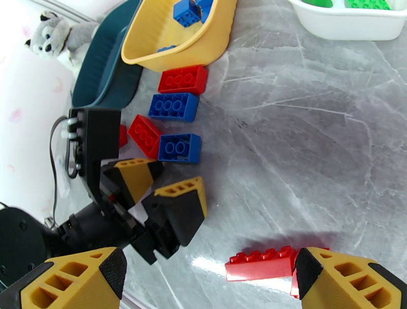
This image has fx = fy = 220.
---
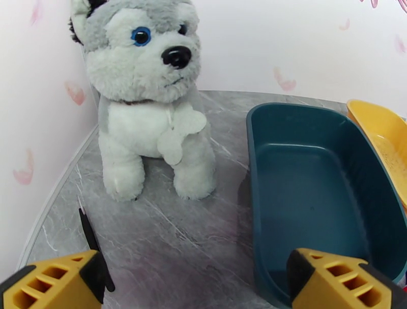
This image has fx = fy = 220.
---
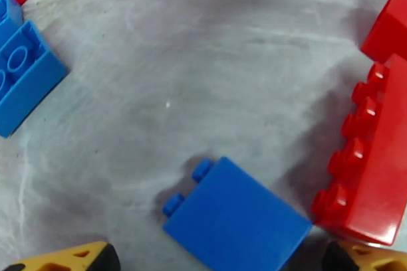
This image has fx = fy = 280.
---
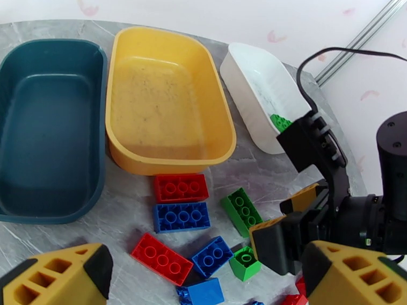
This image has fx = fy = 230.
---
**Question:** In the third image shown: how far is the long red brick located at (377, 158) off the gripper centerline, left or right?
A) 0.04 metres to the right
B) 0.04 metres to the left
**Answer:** A)

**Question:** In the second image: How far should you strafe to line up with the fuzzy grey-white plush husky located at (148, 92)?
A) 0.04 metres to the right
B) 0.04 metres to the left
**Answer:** B)

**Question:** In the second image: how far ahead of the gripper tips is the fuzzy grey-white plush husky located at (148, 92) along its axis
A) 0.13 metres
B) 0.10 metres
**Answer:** B)

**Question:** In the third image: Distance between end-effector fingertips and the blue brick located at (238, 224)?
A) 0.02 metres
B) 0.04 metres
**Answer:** A)

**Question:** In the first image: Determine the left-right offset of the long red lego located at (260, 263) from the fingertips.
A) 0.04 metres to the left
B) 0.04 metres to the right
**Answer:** B)

